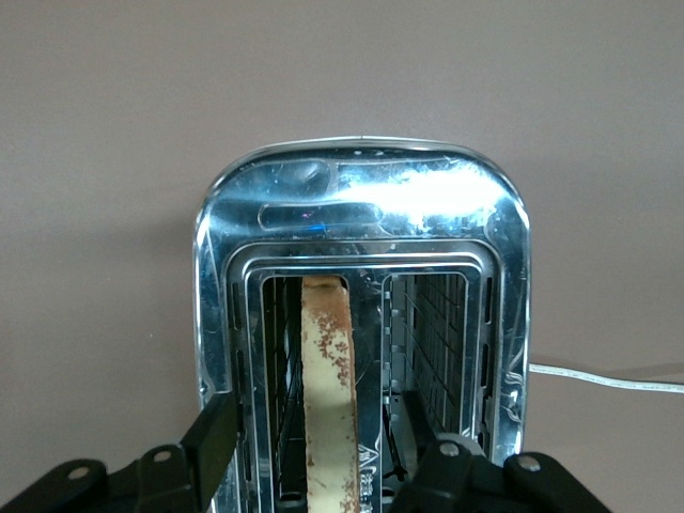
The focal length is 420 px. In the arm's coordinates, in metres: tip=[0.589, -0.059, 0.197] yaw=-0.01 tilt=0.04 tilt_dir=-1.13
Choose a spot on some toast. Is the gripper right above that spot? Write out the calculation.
Toast: at (322, 453)
Going straight down, the gripper lands at: (317, 408)
Error right in the picture ≈ 0.002 m
Error up in the picture ≈ -0.006 m
Picture right, in the arm's axes = (cos(yaw), sin(yaw)) = (cos(-0.01), sin(-0.01)) = (1.000, -0.010)
Picture up, in the arm's axes = (-sin(yaw), cos(yaw)) = (0.010, 1.000)
Move = error right × picture right + error up × picture up = 0.002 × (1.000, -0.010) + (-0.006) × (0.010, 1.000) = (0.002, -0.006) m
Target = tip + move = (0.589, -0.059) + (0.002, -0.006) = (0.591, -0.065) m
Length of the move = √(0.002² + (-0.006)²) = 0.006 m
Lined up (within 0.02 m)? 0.006 < 0.02, so yes
